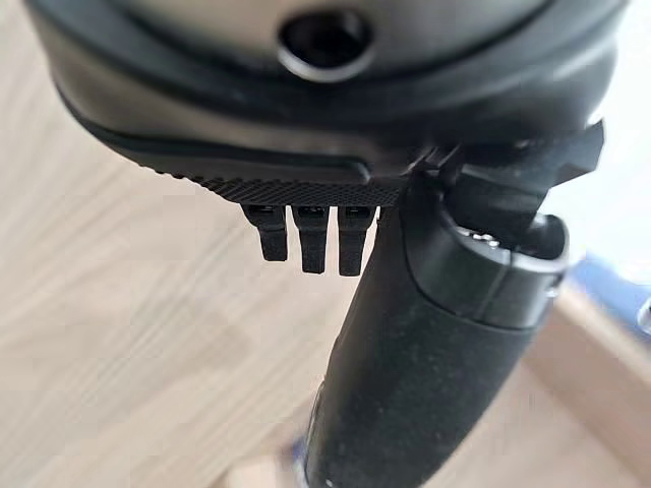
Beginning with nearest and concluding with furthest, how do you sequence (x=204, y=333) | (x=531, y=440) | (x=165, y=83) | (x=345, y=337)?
(x=165, y=83) → (x=345, y=337) → (x=204, y=333) → (x=531, y=440)

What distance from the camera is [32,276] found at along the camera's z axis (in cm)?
18.1

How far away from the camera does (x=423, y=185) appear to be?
0.209ft

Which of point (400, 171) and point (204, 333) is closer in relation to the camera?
point (400, 171)

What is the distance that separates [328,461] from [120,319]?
189 millimetres

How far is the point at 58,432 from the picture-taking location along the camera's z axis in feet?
0.814

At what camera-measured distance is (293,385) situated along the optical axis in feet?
1.130

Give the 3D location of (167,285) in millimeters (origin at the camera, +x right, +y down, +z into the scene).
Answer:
(-121, 19, 218)

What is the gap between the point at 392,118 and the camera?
0.050 m

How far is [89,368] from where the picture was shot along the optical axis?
9.02 inches

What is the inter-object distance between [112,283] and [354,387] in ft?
0.627

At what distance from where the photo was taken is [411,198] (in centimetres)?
6.6

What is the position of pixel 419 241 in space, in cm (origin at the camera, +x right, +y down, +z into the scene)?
(1.7, -0.3, 6.4)

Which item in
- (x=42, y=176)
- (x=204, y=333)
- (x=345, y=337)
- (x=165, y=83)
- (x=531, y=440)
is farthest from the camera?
(x=531, y=440)

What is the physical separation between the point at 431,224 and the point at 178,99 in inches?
1.93

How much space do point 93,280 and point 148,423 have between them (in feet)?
0.536

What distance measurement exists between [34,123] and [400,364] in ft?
0.642

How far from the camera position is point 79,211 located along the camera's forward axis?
0.173m

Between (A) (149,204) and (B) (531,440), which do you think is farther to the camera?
(B) (531,440)

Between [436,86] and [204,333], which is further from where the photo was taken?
[204,333]

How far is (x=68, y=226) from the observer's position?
0.573ft

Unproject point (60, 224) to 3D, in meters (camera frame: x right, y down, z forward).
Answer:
(-0.155, -0.019, 0.172)

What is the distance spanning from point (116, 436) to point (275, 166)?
33.5cm
